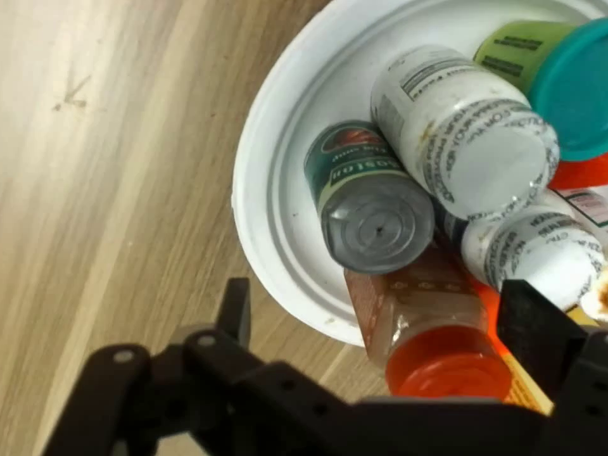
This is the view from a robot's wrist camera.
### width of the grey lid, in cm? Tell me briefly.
Probably around 4.2 cm.

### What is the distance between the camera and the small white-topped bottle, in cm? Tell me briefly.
Depth: 16.7 cm.

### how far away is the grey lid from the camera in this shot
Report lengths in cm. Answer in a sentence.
I'd estimate 17.3 cm.

